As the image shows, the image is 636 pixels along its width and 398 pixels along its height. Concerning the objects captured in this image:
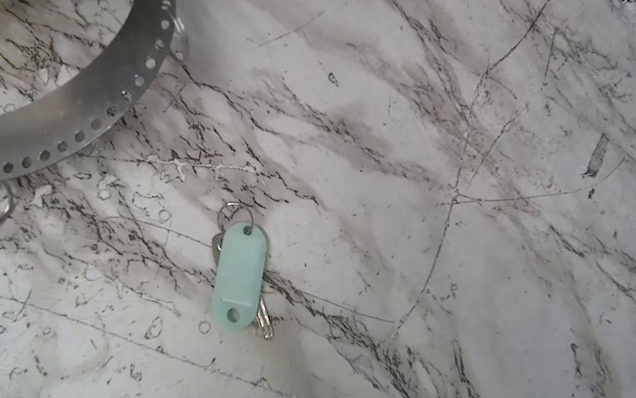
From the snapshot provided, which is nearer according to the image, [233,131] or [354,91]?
[233,131]

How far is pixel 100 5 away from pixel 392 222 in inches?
7.50

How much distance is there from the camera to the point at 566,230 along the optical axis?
0.291 meters

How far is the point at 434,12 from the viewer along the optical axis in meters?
0.307

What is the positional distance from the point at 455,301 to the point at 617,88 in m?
0.234

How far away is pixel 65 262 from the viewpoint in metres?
0.171

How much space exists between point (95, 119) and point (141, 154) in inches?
1.35

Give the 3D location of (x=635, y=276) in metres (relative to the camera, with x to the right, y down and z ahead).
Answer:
(0.212, 0.051, 0.301)

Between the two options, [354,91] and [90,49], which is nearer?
[90,49]

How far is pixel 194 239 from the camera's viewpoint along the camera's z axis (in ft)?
0.641

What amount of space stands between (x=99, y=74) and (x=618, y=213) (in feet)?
1.111

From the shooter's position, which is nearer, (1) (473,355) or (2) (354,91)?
(1) (473,355)

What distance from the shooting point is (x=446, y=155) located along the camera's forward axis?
272mm

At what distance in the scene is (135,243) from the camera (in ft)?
0.605

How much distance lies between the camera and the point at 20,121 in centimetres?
16.3

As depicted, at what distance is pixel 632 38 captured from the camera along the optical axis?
387mm

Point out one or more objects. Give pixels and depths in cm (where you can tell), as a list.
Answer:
- marble table [534, 204]: 28.7 cm
- keyring [86, 107]
- mint-headed key [240, 274]: 19.4 cm

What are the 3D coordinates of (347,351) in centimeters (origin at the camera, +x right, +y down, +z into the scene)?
(1.4, 7.3, 20.8)
